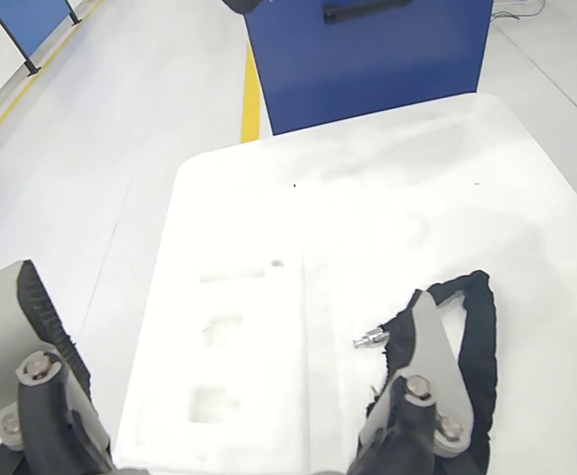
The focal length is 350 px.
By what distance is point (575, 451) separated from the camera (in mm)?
306

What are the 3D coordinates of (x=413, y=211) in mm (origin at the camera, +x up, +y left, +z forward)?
(36, -175, 527)

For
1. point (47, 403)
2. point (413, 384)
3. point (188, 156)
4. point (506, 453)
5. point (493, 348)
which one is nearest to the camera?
point (47, 403)

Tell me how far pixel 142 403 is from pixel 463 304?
38.4 cm

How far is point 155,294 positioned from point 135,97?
2416 millimetres

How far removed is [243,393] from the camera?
0.355m

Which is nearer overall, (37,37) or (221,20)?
(221,20)

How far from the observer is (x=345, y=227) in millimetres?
529

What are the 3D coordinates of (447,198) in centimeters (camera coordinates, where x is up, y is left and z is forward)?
(5.3, -22.2, 53.2)

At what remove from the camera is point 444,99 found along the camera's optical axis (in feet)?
2.251

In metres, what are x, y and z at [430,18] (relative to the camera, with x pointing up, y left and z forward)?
(0.366, -0.236, 0.641)

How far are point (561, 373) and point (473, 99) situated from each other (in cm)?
48.6

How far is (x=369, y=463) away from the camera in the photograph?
2.74 inches

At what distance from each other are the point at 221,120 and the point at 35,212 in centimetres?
119.1

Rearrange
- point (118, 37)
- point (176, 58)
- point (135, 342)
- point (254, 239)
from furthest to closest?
1. point (118, 37)
2. point (176, 58)
3. point (135, 342)
4. point (254, 239)

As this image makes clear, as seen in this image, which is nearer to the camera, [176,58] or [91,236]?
[91,236]

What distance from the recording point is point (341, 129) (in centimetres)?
68.9

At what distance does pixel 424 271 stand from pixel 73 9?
5.718m

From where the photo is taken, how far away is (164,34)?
3108mm

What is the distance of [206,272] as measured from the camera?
0.479m

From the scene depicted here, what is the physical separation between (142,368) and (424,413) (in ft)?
1.291

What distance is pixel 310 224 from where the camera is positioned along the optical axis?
1.788 ft

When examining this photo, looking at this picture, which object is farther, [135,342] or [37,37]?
[37,37]
